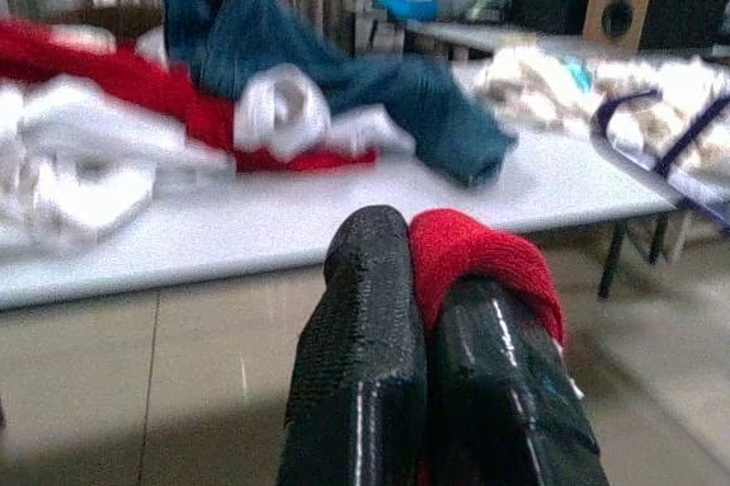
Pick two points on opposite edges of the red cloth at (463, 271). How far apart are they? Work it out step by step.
Actual size: about 1.8 cm
Endpoints: (414, 268), (551, 279)
Size in the image = sqrt((551 - 414)^2 + (279 - 268)^2) = 137 px
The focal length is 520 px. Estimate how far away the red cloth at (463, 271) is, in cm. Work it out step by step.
Distance from the camera = focal length * actual size / size in the image = 520 * 1.8 / 137 = 6.8 cm
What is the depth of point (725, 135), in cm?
55.3
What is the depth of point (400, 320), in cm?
6.1
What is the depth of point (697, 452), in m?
0.981
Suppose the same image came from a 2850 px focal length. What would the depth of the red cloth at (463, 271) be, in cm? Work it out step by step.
Distance from the camera = focal length * actual size / size in the image = 2850 * 1.8 / 137 = 37.4 cm
